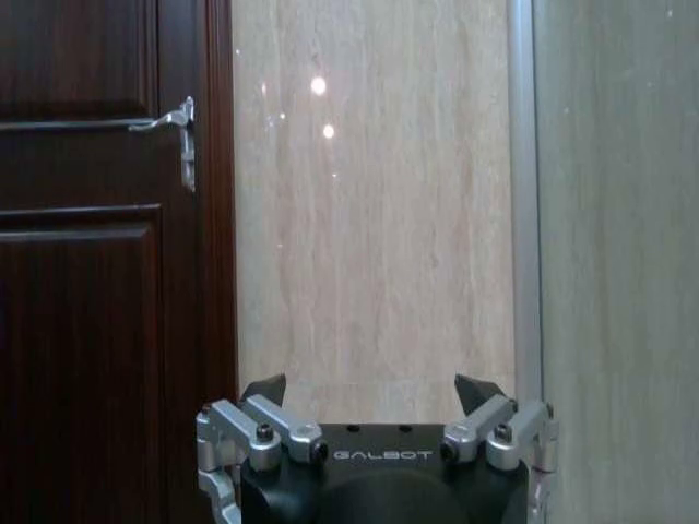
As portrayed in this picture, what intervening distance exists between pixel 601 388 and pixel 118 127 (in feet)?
3.379

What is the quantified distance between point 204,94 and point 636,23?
0.791 metres

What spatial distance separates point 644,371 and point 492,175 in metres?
0.397

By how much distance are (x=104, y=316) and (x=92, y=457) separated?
0.732 feet

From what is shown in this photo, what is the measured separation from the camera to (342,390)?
2.100 feet

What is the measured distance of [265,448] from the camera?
12.6 centimetres

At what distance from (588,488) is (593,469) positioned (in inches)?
1.07

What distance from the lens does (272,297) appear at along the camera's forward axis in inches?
25.22

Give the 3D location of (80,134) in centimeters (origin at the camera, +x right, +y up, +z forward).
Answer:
(-57.4, 20.6, 73.6)

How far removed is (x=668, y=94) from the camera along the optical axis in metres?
0.658

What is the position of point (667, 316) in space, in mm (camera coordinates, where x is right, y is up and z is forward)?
(586, -71, 662)

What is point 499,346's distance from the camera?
0.646 meters

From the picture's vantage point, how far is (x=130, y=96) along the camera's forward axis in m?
0.740

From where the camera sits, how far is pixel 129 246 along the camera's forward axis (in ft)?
2.415

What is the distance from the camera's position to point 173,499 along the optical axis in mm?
733

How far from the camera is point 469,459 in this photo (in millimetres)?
130

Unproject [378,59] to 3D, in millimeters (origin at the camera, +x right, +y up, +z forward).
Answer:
(44, 285, 652)

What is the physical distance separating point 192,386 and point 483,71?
0.741 m
